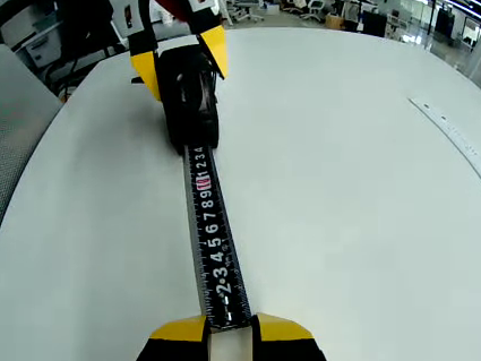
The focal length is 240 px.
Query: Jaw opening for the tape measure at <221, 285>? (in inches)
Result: 0.9 inches.
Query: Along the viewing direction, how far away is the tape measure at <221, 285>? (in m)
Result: 0.121 metres.
